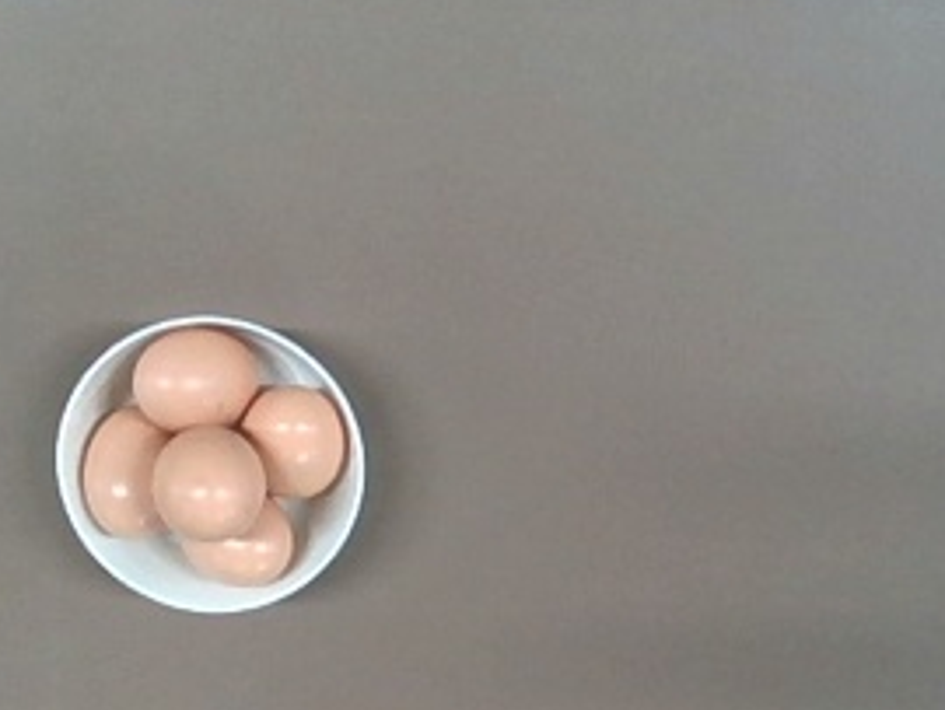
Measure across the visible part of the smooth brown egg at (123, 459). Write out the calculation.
True size: about 5.0 cm
Edges: (120, 537), (125, 411)
Size in pixels = sqrt((125 - 120)^2 + (537 - 411)^2) = 126 px
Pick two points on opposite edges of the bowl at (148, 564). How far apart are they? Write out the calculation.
True size: about 12.1 cm
Edges: (57, 465), (362, 465)
Size in pixels = 362 - 57 = 305 px
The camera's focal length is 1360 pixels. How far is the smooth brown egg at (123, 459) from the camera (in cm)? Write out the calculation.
Depth = focal length * true size / size in pixels = 1360 * 5.0 / 126 = 54.0 cm
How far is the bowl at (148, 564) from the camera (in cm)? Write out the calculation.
Depth = focal length * true size / size in pixels = 1360 * 12.1 / 305 = 54.0 cm
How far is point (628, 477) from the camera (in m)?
0.585
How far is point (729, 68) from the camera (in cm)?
53.5
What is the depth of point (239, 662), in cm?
60.7
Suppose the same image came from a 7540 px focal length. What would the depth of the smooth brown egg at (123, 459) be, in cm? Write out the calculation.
Depth = focal length * true size / size in pixels = 7540 * 5.0 / 126 = 299.2 cm
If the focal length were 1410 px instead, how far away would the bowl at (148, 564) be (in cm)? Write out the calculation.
Depth = focal length * true size / size in pixels = 1410 * 12.1 / 305 = 55.9 cm
